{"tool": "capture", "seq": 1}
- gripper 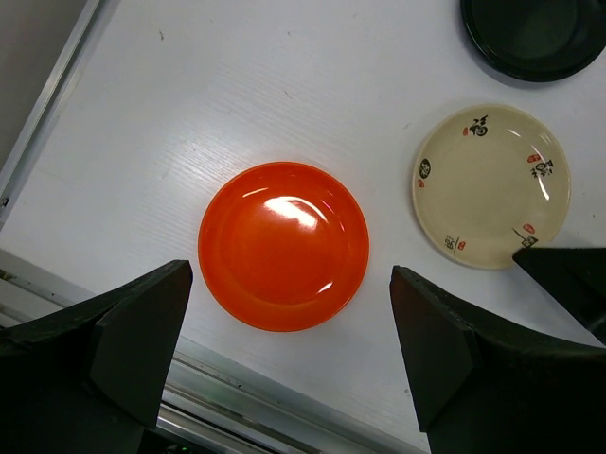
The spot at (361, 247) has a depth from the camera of 339 mm.
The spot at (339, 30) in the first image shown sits 346 mm from the camera.
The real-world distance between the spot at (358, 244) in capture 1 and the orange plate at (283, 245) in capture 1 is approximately 68 mm.
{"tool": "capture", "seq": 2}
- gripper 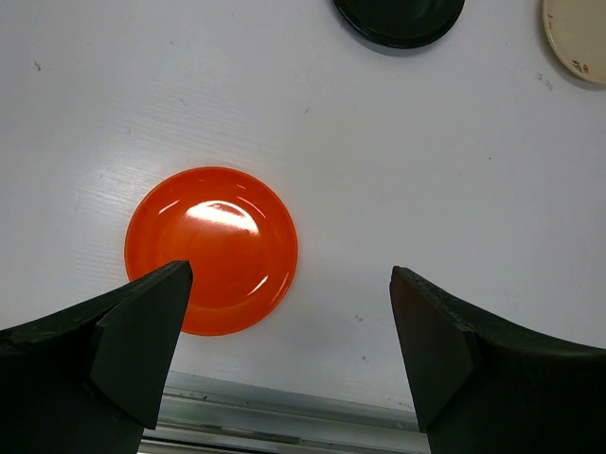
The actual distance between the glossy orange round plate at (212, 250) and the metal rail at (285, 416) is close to 174 mm.
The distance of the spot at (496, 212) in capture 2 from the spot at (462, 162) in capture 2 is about 66 mm.
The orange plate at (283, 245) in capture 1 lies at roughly 339 mm from the camera.
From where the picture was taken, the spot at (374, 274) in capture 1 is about 348 mm away.
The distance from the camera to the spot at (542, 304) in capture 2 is 405 mm.
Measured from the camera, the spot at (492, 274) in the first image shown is 355 mm away.
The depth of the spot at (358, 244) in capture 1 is 339 mm.
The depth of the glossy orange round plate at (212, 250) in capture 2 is 340 mm.
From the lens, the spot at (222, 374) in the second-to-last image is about 346 mm away.
